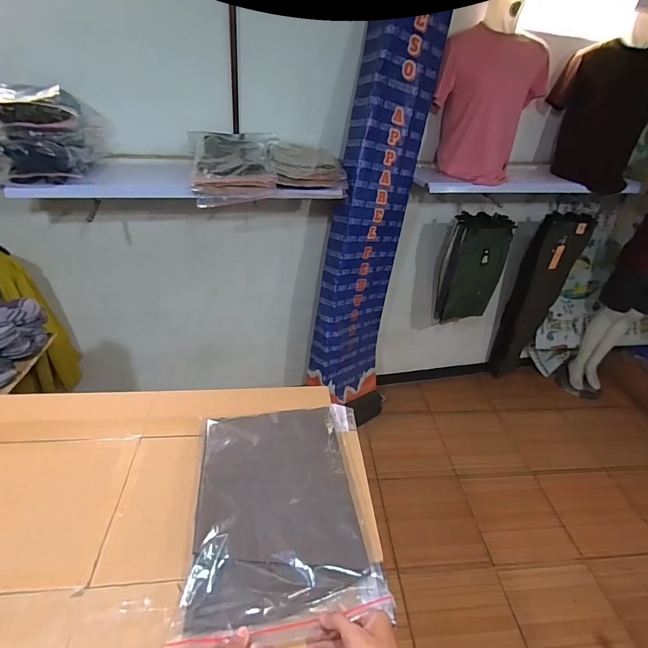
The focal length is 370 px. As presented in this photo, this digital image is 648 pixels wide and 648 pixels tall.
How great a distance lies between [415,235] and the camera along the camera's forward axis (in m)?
1.953

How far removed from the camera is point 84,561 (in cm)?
54.9

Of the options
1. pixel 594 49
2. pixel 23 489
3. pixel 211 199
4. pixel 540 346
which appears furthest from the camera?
pixel 540 346

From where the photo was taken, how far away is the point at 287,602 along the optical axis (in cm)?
51.3

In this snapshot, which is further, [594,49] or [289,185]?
[594,49]

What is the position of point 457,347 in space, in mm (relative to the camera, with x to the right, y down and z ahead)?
(790, 142, 2190)

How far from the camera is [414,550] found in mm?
1504

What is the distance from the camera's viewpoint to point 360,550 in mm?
573

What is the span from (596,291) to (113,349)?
2662mm

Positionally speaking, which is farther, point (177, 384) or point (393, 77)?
point (177, 384)

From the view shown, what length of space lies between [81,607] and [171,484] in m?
0.188

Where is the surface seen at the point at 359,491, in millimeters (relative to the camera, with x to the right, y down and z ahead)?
(64, 296, 654)

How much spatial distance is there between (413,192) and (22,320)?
5.482ft

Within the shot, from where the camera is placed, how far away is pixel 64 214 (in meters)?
1.507

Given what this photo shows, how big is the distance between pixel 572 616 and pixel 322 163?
1.920 m

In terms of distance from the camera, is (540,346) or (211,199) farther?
(540,346)

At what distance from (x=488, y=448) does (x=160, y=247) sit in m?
1.896

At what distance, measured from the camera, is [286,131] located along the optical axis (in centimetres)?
168.3

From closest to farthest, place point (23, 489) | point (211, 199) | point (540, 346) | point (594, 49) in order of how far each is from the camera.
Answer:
1. point (23, 489)
2. point (211, 199)
3. point (594, 49)
4. point (540, 346)

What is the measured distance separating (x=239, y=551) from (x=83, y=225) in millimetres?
1562

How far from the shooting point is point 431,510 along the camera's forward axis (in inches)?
65.00

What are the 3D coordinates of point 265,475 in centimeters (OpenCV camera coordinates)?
(-10.3, 26.5, 64.6)

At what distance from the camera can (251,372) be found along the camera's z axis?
1.962 meters
